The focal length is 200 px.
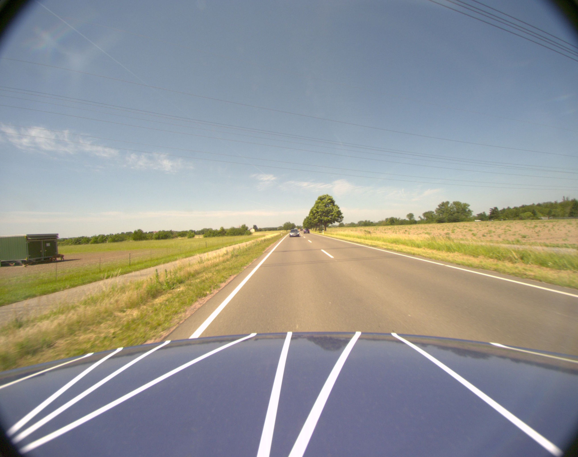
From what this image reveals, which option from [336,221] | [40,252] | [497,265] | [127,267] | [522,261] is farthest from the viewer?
[336,221]

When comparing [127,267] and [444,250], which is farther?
[127,267]

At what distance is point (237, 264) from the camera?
1005 centimetres

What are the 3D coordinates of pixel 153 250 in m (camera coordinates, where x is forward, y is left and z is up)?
(33.72, 22.70, -3.34)

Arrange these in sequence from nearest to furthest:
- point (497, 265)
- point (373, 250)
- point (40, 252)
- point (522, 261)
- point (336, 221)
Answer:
point (522, 261)
point (497, 265)
point (373, 250)
point (40, 252)
point (336, 221)

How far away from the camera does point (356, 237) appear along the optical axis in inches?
1014

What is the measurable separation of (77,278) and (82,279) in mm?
433

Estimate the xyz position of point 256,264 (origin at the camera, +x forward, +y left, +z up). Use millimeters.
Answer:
(9648, 1608, -1610)

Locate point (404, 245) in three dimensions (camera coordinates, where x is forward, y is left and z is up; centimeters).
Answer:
(1461, -826, -107)

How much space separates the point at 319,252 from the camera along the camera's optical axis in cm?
1376

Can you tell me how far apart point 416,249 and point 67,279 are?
863 inches

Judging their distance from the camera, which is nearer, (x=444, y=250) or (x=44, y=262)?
(x=444, y=250)

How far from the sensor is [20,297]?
8.98 metres

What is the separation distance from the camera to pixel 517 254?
8.91 m

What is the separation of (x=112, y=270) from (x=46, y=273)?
240 inches

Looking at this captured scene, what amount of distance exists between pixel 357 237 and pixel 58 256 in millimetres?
36366

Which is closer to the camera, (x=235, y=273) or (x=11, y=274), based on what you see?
(x=235, y=273)

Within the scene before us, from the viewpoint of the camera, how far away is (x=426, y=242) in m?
12.9

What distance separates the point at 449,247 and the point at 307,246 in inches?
390

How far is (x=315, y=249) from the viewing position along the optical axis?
15.5 m

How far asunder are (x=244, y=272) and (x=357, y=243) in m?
14.5

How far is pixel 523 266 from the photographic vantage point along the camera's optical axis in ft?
23.6

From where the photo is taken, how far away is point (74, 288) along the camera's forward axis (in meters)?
10.2
